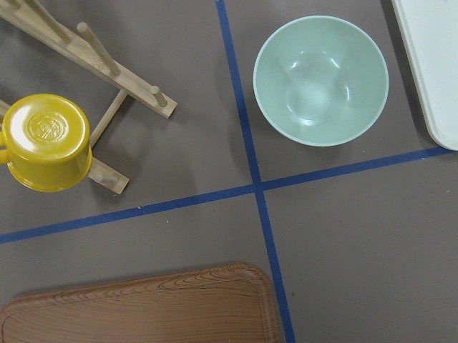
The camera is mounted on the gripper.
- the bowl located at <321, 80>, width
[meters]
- The physical width of the bowl located at <321, 80> comes out to 0.133 m.
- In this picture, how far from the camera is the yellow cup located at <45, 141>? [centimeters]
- Along the camera's viewing axis, the yellow cup located at <45, 141> is 27.6 cm out.
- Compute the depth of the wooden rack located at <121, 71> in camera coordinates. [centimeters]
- The distance from the camera to the wooden rack located at <121, 71> is 35.6 cm.
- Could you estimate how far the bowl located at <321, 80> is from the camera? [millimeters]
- The z-distance from the camera to the bowl located at <321, 80> is 372 mm.
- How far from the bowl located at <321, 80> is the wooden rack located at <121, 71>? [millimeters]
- The estimated distance from the bowl located at <321, 80> to the wooden rack located at <121, 71> is 220 mm.
